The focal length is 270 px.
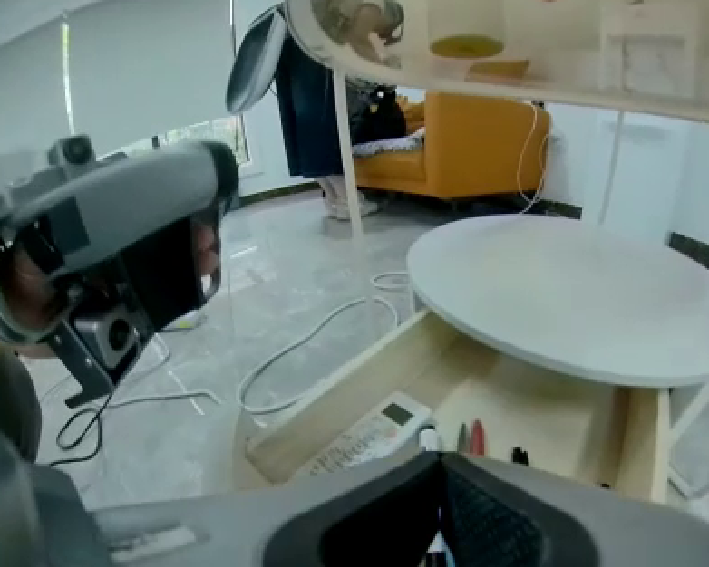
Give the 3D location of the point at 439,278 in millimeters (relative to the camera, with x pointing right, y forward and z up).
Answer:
(86, 270, 7)

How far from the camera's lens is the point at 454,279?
26.1 cm

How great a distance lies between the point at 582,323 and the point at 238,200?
3213 millimetres

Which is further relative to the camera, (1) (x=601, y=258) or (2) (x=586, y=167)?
(2) (x=586, y=167)

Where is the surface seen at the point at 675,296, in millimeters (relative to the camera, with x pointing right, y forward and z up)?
(324, 156, -3)

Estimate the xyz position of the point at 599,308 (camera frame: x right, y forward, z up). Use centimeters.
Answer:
(20.6, 17.1, -1.8)

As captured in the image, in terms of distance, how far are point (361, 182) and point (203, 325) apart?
1150 mm

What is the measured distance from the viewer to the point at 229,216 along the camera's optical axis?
8.457 ft

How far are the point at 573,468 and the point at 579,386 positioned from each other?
0.101 m

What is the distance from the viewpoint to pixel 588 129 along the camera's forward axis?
83.7cm

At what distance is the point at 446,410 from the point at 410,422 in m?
0.044

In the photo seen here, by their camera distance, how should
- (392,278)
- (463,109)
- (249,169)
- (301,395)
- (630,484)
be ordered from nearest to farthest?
(630,484)
(301,395)
(392,278)
(463,109)
(249,169)

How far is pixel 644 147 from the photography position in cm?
47.7

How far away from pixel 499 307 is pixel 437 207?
1.405m

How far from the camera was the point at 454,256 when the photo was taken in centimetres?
31.7

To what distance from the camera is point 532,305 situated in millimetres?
196

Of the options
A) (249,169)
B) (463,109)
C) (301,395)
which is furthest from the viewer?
(249,169)

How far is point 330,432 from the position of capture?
0.708 ft

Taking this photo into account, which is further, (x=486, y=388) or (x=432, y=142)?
(x=432, y=142)

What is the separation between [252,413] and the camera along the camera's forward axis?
0.416 metres

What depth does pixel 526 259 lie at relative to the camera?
0.282 metres

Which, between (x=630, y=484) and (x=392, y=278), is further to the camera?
(x=392, y=278)

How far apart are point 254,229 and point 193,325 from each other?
3.739 feet
